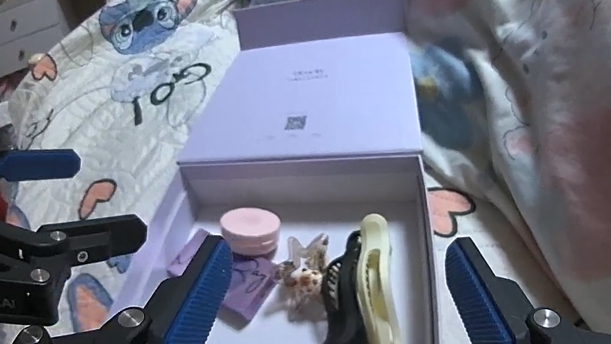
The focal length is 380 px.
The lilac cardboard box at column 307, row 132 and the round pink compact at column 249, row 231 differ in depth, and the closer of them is the round pink compact.
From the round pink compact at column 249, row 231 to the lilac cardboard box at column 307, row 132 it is 10.1 cm.
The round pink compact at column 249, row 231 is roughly 4.7 cm across.
